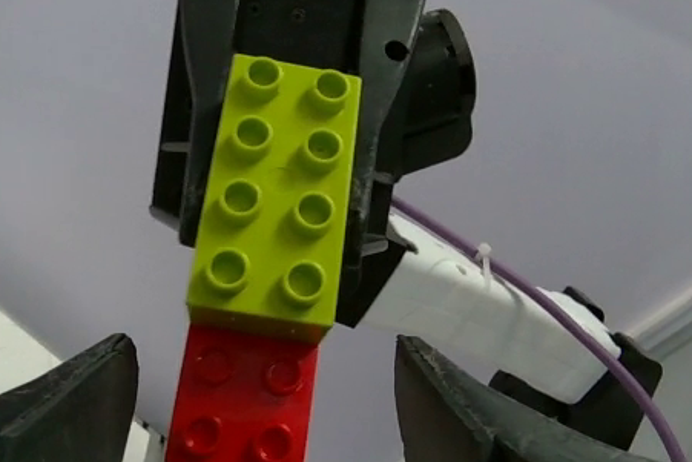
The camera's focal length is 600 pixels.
How about the lime brick at x=273, y=220, does it exceed 2 cm across?
yep
From the red lego at x=240, y=421, how far is the lime brick at x=273, y=220?
Close to 5 cm.
The lime brick at x=273, y=220: how long?
It measures roughly 7 cm.
